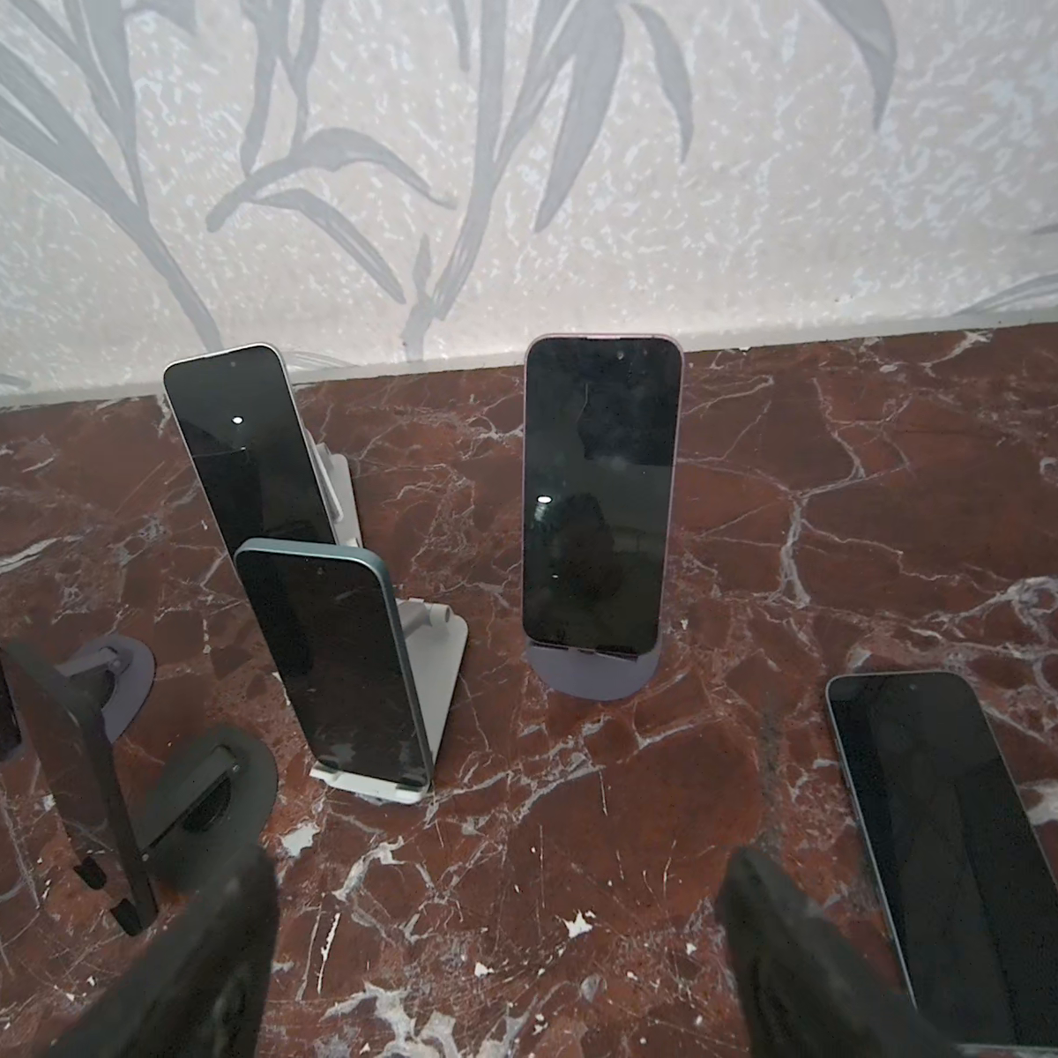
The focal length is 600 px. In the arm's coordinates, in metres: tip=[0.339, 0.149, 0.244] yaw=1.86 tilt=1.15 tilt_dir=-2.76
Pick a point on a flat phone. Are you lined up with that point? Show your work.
Flat phone: pixel (969, 851)
Going straight down, the gripper lands at: (589, 981)
Error right in the picture ≈ 0.178 m
Error up in the picture ≈ 0.042 m
Picture right, in the arm's axes = (cos(yaw), sin(yaw)) = (cos(1.86), sin(1.86)) = (-0.285, 0.958)
Picture up, in the arm's axes = (-sin(yaw), cos(yaw)) = (-0.958, -0.285)
Move = error right · picture right + error up · picture up = 0.178 · (-0.285, 0.958) + 0.042 · (-0.958, -0.285) = (-0.091, 0.159) m
New position = tip + move = (0.339, 0.149) + (-0.091, 0.159) = (0.248, 0.308) m
Length of the move = √((-0.091)² + 0.159²) = 0.183 m
Lined up (within 0.02 m)? 0.183 ≥ 0.02, so no
